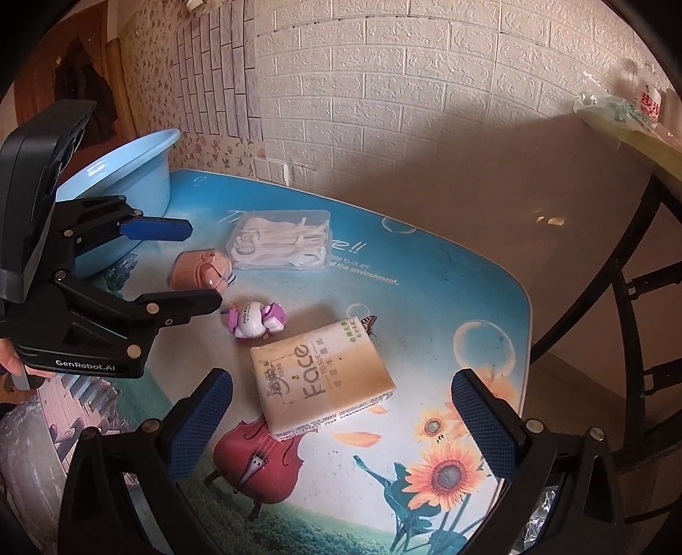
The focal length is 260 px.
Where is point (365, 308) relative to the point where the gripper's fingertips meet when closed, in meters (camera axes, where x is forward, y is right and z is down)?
(0.047, 0.015, -0.026)

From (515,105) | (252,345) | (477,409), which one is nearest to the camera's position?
(477,409)

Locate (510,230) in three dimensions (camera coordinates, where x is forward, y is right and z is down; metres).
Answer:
(0.526, 0.408, -0.152)

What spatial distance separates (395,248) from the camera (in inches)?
8.71

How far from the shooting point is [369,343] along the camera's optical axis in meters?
0.132

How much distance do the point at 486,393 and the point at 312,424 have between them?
0.252 ft

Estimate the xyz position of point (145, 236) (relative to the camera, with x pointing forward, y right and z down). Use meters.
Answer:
(0.152, -0.146, -0.042)

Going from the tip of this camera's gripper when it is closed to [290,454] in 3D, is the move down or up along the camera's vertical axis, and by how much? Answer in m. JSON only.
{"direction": "down", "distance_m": 0.045}

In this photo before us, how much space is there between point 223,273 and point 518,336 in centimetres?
22.1

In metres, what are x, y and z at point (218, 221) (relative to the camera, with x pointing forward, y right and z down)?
(0.246, -0.129, -0.075)

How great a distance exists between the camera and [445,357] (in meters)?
0.152

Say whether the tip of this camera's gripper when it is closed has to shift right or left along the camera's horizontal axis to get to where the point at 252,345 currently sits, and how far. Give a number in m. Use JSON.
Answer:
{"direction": "left", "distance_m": 0.057}

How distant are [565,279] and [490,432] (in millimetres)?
677

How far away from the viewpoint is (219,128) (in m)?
0.853

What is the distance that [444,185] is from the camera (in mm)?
564

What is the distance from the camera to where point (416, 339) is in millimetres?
161

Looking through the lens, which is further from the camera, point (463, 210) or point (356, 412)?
point (463, 210)

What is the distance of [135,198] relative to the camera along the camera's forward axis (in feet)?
0.591

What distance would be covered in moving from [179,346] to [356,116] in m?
0.657

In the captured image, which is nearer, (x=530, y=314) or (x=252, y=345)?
(x=252, y=345)

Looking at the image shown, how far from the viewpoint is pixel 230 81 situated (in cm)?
65.3

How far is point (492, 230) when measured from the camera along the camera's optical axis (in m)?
0.559

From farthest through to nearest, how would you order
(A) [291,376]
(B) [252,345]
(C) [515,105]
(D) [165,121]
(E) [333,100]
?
1. (D) [165,121]
2. (E) [333,100]
3. (C) [515,105]
4. (B) [252,345]
5. (A) [291,376]

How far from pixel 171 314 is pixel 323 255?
0.113 meters

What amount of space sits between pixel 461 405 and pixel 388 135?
2.091 ft

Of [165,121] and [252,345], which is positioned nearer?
[252,345]

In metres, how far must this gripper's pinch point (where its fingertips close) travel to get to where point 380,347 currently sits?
0.036
